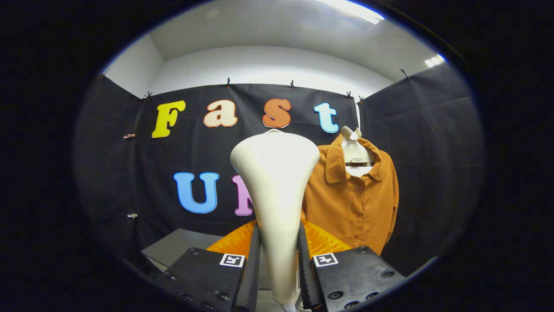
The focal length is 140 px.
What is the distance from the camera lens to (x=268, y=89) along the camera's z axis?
0.969 meters

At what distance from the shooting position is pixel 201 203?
2.571 feet

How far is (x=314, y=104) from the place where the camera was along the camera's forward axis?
3.456 ft

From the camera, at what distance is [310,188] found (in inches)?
14.39

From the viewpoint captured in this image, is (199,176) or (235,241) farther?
(199,176)

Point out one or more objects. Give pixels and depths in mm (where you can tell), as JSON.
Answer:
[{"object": "cream-white garment steamer", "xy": [277, 182], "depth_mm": 118}, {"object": "orange-brown button shirt", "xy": [359, 199], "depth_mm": 357}, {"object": "white hanger", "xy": [352, 145]}, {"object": "grey tabletop", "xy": [177, 247], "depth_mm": 313}]

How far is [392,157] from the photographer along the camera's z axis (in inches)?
31.16

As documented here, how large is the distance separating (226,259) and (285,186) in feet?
0.266

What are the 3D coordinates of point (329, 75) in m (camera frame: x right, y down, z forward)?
(0.525, -1.052, 1.165)

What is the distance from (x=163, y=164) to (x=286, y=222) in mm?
1030

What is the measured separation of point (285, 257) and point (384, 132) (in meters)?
1.220

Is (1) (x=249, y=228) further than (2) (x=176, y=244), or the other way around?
(2) (x=176, y=244)

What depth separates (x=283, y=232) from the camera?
10.5 centimetres

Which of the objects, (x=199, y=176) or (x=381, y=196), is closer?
(x=381, y=196)

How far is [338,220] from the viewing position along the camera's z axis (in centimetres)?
34.5

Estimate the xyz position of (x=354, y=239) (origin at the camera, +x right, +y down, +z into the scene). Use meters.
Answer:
(0.235, 0.279, 0.334)

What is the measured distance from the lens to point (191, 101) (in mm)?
823

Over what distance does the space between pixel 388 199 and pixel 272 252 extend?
46.5 centimetres
